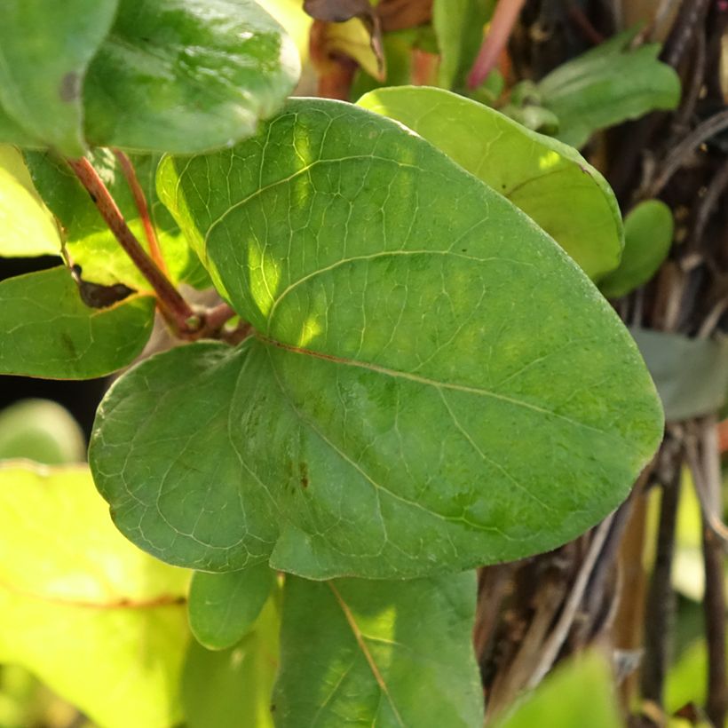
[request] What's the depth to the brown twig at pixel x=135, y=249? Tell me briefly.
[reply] The brown twig at pixel x=135, y=249 has a depth from the camera of 6.5 inches.
